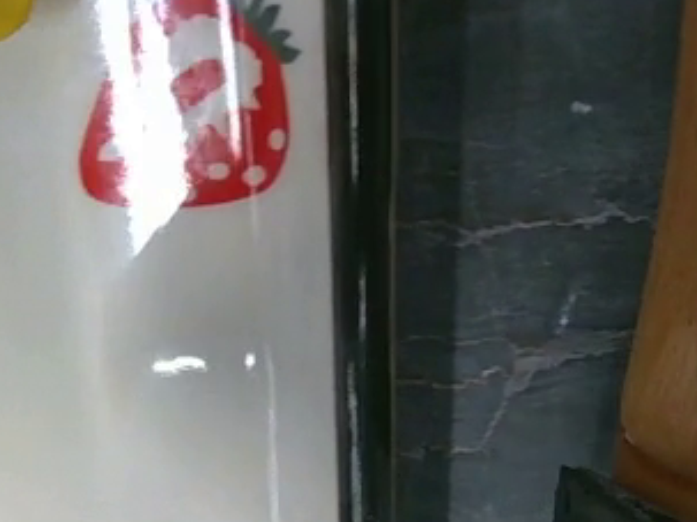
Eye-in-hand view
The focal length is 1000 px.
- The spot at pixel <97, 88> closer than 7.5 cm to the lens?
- no
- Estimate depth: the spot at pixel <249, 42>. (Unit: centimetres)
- The camera sees the spot at pixel <249, 42> at a depth of 14.2 cm.
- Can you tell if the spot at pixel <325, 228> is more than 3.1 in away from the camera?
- yes
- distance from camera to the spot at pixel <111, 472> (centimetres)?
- The camera sees the spot at pixel <111, 472> at a depth of 17.6 cm.
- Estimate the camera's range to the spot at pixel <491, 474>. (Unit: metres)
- The estimated depth of the spot at pixel <491, 474> from the camera is 0.164 m.
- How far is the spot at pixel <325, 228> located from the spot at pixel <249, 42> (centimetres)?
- Measured point to point, the spot at pixel <325, 228> and the spot at pixel <249, 42> are 2.8 cm apart.
